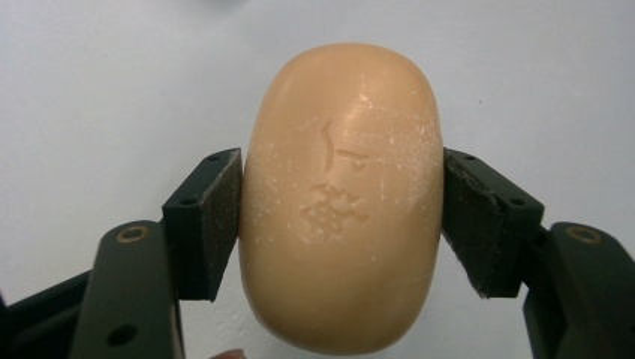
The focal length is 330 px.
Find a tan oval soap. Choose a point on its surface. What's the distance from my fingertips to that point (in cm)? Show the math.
Where the fingertips would meet: at (332, 165), depth ≈ 10.8 cm
Tan oval soap: at (342, 186), depth ≈ 7.7 cm
Ahead = object depth − fingertip depth = 7.7 − 10.8 = -3.1 cm
Right of the fingertips ≈ 0.1 cm
Down from the fingertips ≈ 0.6 cm
Straight-line distance = √(ahead² + right² + down²) = √((-3.1)² + 0.1² + 0.6²) = 3.2 cm
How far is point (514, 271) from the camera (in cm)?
7.5
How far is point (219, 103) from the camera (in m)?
0.207
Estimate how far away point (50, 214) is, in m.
0.193
